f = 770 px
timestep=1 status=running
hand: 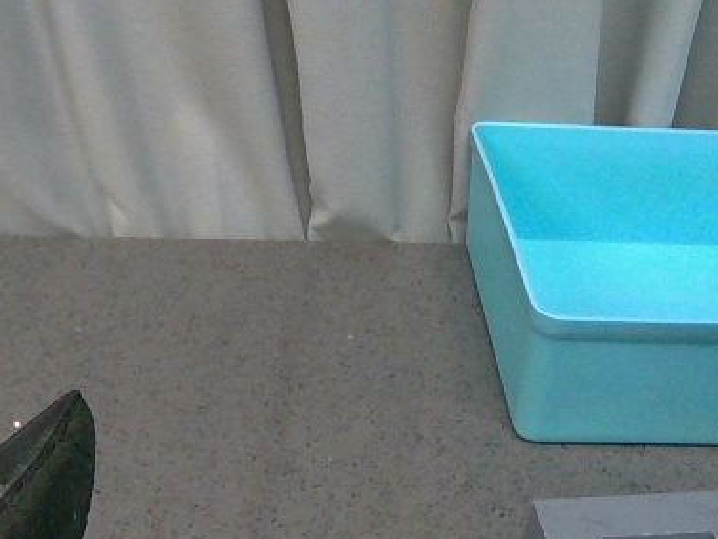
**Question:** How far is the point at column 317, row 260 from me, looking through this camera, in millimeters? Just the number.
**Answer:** 609

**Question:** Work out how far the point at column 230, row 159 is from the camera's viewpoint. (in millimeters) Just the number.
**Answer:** 596

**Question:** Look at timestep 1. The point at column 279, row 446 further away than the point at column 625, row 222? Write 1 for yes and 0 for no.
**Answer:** 0

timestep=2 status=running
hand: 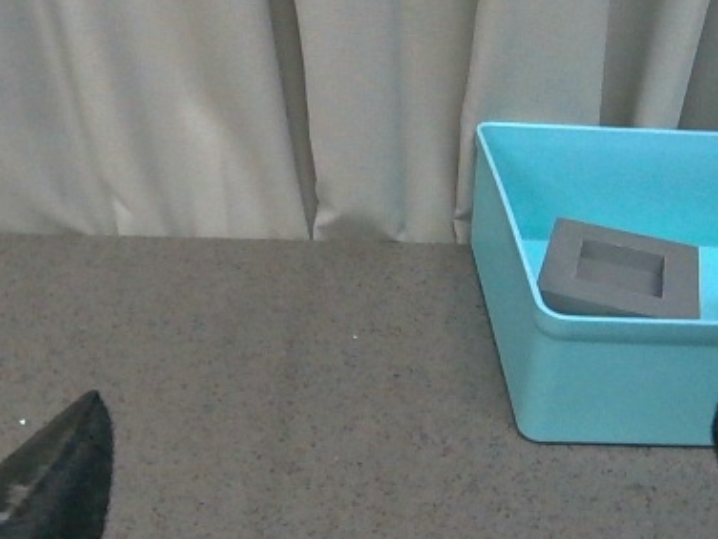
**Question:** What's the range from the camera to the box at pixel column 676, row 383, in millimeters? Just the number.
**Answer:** 422

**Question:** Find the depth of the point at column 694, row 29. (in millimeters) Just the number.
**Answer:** 551

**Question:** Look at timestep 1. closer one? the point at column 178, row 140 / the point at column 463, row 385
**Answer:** point at column 463, row 385

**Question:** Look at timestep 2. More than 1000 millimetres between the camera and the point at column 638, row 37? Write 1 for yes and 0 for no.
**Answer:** 0

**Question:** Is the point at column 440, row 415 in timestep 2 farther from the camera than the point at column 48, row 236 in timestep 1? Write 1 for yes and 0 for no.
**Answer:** 0

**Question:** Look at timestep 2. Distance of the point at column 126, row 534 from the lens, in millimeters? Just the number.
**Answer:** 391

